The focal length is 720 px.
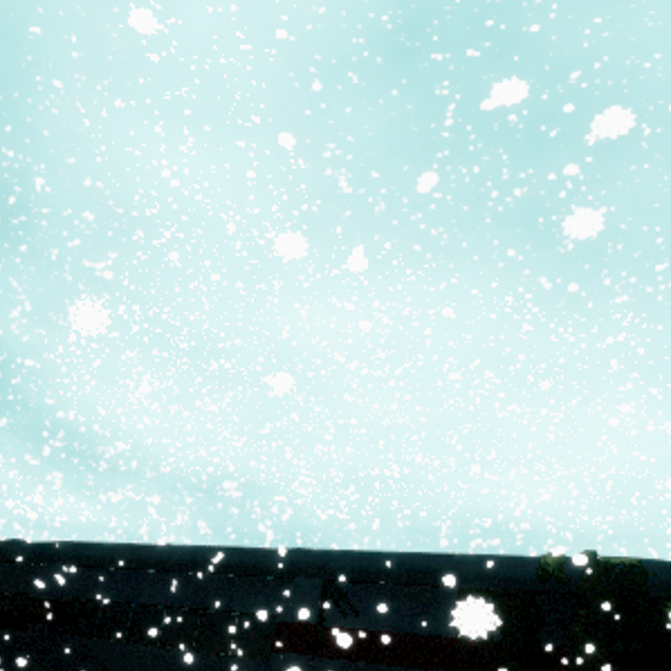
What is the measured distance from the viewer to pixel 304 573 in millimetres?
22469

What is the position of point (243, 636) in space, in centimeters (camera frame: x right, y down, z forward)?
(-304, 1019, 2222)

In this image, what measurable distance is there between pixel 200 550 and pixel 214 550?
565 mm

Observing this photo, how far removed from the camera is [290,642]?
21.2 metres

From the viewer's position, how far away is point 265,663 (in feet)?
69.9

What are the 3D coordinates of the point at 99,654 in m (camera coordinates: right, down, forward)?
(-8.56, 11.78, 23.52)

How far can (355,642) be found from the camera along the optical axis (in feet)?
68.2

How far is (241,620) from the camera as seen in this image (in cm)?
2259

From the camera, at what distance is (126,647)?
918 inches

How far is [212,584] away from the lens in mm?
23630

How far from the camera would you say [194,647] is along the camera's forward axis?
22557 mm

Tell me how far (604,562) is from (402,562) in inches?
216

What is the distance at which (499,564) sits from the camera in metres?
20.6

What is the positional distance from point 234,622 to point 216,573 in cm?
187

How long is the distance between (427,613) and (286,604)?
4632 millimetres

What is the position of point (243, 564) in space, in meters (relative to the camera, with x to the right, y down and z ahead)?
(-3.17, 8.08, 23.43)
